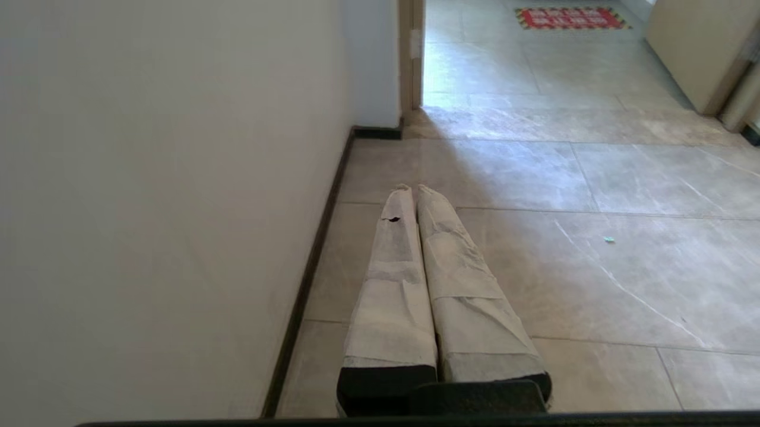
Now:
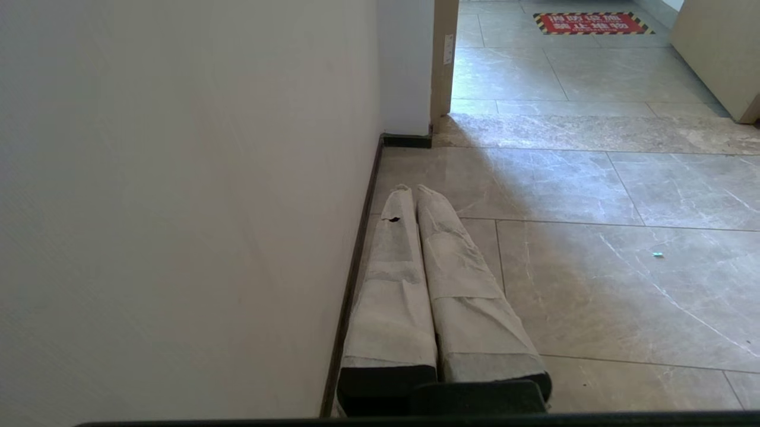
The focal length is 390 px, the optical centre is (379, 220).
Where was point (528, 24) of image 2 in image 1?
[509, 19]
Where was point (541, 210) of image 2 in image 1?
[502, 198]
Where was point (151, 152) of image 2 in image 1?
[41, 123]
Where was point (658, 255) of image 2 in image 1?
[609, 240]
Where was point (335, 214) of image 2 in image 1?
[287, 199]
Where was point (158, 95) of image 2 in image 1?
[48, 73]
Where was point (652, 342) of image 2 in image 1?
[593, 321]
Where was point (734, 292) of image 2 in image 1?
[676, 275]
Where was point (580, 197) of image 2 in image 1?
[541, 186]
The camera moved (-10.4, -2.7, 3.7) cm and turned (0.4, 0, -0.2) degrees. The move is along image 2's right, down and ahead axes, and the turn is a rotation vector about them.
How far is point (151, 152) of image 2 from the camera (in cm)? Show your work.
In image 1: (41, 123)
Lens distortion: small
Without the rotation = (41, 123) rotated by (-0.4, 0, 0.2) degrees = (42, 125)
Shift in x = 42 - 151 = -109 px
Pixels from centre = 42 - 379 = -337 px
Depth = (focal length * move right - pixels from centre * move ahead) / shift = (390 * (-10.4) - (-337) * 3.7) / (-109) = (-4056 - (-1246.9)) / (-109) = -2809.1 / (-109) = 25.8 cm
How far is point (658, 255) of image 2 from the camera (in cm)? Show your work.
In image 1: (609, 240)
Lens distortion: small
Without the rotation = (609, 240) rotated by (-0.4, 0, 0.2) degrees = (609, 244)
Shift in x = 609 - 658 = -49 px
Pixels from centre = 609 - 379 = 230 px
Depth = (focal length * move right - pixels from centre * move ahead) / shift = (390 * (-10.4) - 230 * 3.7) / (-49) = (-4056 - 851) / (-49) = -4907 / (-49) = 100.1 cm
